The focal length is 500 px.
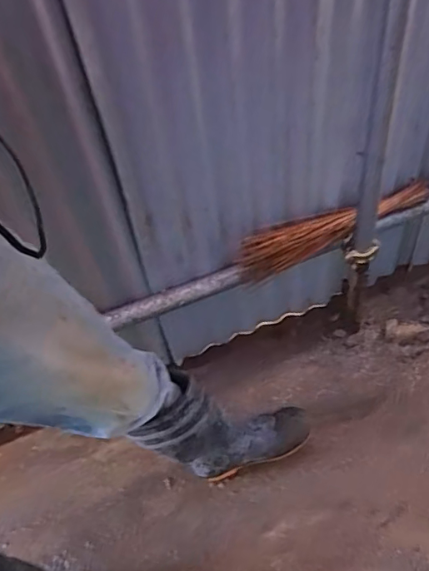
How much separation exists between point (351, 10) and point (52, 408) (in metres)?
0.82

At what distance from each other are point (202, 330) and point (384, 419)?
1.694ft

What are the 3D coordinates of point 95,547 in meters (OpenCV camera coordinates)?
(-0.257, 0.585, 1.042)

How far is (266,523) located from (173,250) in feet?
2.08

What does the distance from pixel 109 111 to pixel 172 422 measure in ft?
1.75

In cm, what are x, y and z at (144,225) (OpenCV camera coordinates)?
(-13.6, -10.1, 106.3)

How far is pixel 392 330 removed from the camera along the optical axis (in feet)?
4.42

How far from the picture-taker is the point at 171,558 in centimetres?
100.4

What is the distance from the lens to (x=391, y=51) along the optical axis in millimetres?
984

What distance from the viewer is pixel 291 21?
946 millimetres

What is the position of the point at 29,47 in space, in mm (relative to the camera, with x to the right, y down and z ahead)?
(-263, -328, 817)

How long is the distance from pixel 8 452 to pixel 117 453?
0.27 metres

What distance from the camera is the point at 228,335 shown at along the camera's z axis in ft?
4.62

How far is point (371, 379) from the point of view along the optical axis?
4.101 feet

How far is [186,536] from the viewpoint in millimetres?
1039

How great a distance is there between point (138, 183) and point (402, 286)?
2.795ft

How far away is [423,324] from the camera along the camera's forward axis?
135.0 cm

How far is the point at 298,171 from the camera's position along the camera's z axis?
3.709 feet
